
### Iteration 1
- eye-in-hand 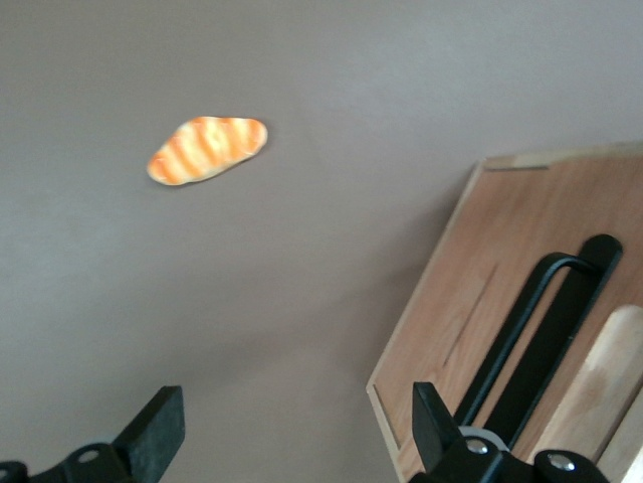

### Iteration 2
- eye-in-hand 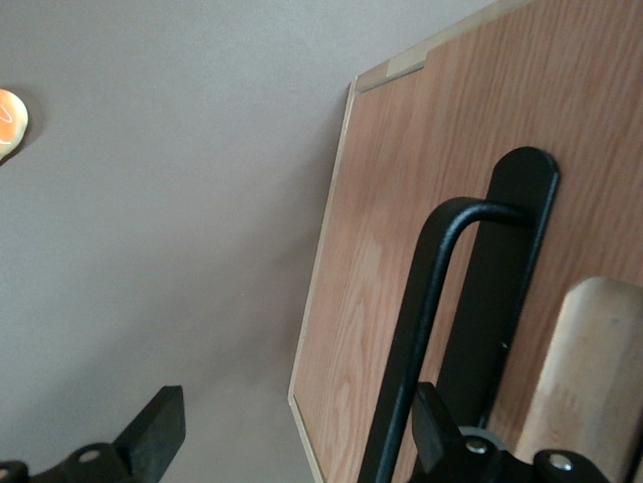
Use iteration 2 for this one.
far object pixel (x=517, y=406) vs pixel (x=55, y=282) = pixel (x=55, y=282)
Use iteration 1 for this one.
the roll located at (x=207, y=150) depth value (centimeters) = 42.4
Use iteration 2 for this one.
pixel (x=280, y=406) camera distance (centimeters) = 42.3
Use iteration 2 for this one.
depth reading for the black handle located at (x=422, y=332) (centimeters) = 13.4
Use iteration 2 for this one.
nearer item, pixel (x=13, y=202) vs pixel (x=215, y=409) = pixel (x=13, y=202)
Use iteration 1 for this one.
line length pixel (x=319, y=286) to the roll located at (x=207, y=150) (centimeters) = 21.0
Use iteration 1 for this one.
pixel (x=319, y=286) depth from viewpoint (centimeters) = 49.7
